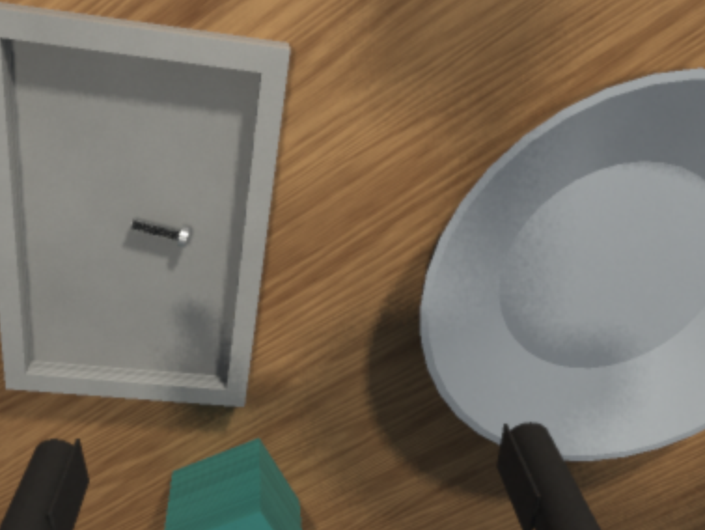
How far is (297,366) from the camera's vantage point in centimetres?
27.1

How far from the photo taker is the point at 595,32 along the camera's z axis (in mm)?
229

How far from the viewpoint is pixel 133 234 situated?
0.234 meters

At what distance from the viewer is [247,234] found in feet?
0.755

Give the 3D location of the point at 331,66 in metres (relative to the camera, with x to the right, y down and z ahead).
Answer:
(-0.007, -0.062, 0.222)

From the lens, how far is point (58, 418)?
0.878ft

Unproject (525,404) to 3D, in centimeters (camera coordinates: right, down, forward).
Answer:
(6.9, 5.7, 27.8)

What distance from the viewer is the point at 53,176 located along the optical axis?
0.221 m

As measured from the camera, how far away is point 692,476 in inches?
12.91

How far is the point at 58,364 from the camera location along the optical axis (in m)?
0.251
